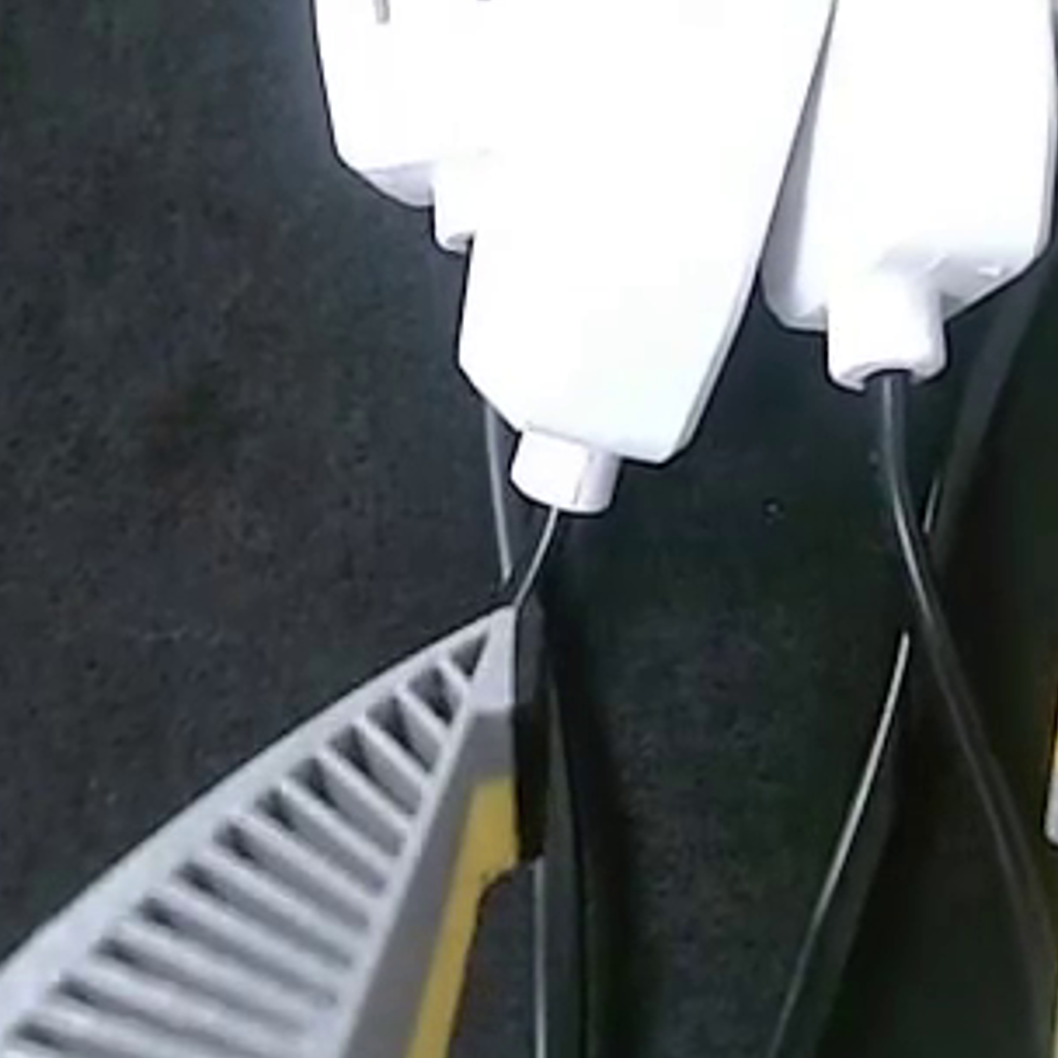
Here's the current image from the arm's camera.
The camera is 15.8 cm above the table.
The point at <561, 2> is 3.3 cm above the table.
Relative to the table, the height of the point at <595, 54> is 3.2 cm.
